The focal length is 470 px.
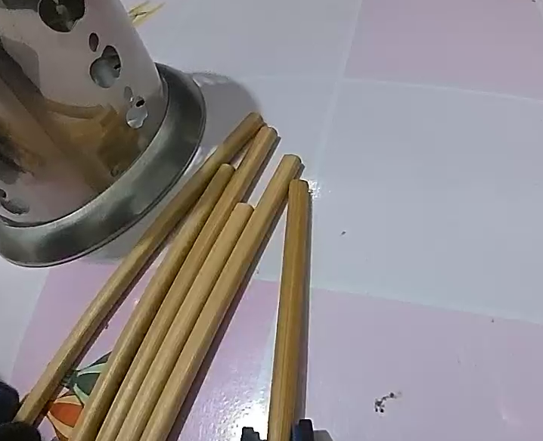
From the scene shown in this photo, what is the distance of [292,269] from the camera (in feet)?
0.476

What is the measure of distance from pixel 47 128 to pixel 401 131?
0.127 m

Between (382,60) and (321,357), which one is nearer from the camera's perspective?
(321,357)

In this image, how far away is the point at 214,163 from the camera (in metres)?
0.177

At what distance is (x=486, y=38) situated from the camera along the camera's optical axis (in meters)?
0.198

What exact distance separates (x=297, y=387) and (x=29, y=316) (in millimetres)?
112

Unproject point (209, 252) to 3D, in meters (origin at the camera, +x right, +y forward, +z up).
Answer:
(-0.021, 0.156, -0.010)

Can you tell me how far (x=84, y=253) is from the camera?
174 millimetres

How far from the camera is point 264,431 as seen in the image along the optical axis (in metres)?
0.122

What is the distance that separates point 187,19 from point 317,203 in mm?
164

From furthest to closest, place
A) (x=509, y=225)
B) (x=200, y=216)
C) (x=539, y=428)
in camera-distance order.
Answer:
(x=200, y=216) > (x=509, y=225) > (x=539, y=428)

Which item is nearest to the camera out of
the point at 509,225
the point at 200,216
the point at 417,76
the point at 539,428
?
the point at 539,428

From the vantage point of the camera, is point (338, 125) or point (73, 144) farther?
point (338, 125)

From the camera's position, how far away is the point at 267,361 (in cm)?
13.4

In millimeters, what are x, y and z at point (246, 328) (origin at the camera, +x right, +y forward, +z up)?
(-8, 142, -34)

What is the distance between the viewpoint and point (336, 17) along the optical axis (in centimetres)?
22.6

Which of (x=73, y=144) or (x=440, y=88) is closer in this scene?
(x=73, y=144)

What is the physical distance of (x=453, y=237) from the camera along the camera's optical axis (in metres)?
0.144

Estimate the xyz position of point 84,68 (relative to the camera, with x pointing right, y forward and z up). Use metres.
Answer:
(-0.061, 0.141, 0.053)

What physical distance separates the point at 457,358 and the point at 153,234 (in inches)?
4.38

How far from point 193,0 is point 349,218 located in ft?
0.644

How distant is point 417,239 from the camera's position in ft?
0.481
